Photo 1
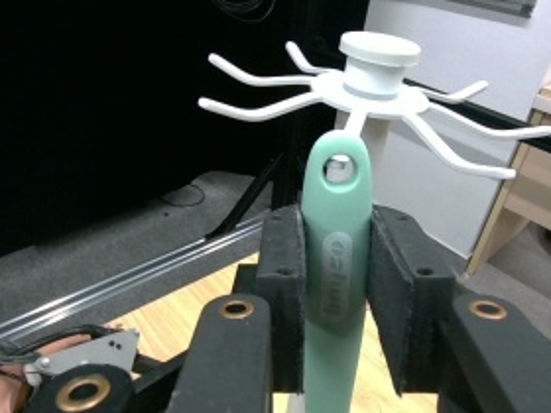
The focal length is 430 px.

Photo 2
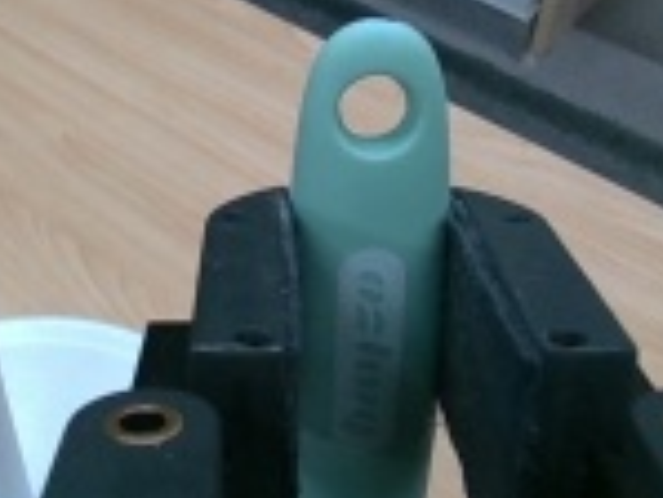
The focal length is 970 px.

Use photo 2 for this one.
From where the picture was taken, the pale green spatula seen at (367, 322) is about 11 cm away.
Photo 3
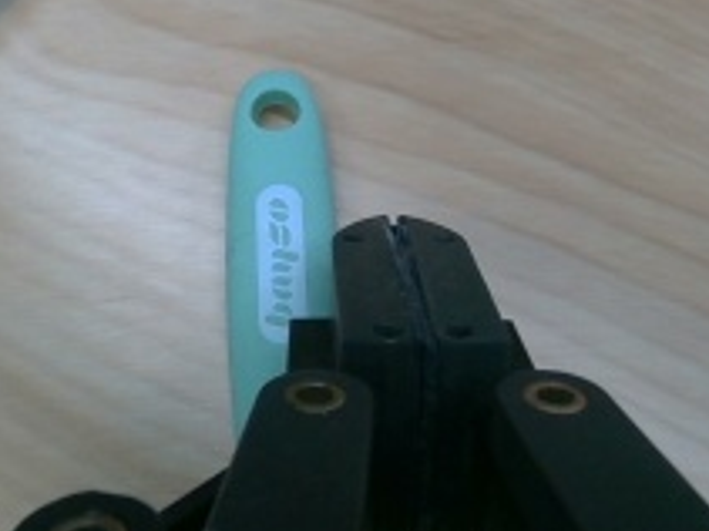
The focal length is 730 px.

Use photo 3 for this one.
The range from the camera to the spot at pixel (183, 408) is 11 cm.
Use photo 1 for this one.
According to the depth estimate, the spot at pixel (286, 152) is 165 cm from the camera.
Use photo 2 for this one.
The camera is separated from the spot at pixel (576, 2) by 171 cm.
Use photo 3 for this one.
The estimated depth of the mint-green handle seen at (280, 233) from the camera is 10 cm.
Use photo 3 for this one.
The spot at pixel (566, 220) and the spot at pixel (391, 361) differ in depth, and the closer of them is the spot at pixel (391, 361).
